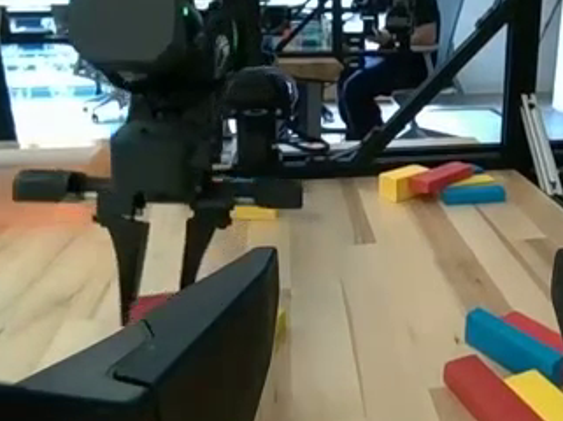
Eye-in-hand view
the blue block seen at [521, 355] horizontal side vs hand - right
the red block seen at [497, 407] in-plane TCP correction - right 64 mm; down 179 mm
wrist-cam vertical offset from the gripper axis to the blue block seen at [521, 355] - down 179 mm
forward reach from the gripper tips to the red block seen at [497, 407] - 164 mm
